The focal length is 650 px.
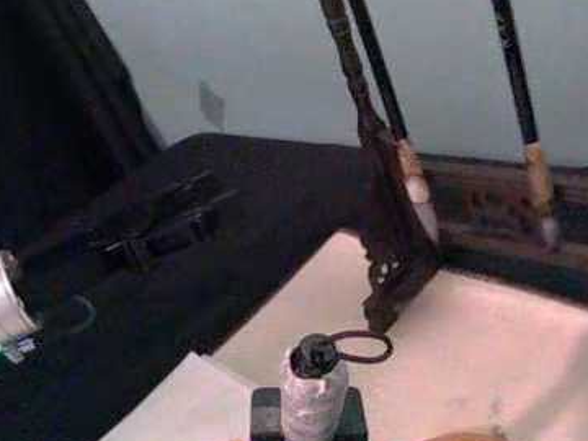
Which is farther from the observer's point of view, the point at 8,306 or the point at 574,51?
the point at 574,51

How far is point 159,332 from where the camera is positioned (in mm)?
550

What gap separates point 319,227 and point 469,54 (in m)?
0.198

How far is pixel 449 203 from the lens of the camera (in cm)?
40.2

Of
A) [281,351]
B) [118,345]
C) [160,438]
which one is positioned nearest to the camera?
[160,438]

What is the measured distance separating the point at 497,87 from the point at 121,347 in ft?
1.266

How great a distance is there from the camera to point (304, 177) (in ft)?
2.251

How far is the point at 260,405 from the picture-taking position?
5.85 inches

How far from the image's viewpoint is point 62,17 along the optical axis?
3.060ft

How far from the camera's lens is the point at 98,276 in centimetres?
40.2

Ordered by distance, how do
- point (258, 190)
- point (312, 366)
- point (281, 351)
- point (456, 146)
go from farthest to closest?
point (258, 190) → point (456, 146) → point (281, 351) → point (312, 366)

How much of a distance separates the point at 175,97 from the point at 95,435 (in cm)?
58.0

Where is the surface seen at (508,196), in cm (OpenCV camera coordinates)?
(12.0, -1.3, 36.2)

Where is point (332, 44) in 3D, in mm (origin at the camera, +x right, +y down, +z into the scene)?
(38, -175, 637)

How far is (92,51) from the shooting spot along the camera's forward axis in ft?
3.169

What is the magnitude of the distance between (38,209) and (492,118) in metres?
0.697

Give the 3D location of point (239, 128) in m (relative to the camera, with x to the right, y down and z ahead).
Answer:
(-0.075, -0.126, 0.870)

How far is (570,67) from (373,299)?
0.748 ft

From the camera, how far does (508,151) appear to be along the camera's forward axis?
56.7cm

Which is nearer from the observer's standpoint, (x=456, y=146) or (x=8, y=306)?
(x=8, y=306)

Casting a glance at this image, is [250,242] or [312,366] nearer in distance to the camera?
[312,366]

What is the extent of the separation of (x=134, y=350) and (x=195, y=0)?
42.6cm

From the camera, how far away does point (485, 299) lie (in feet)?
1.430
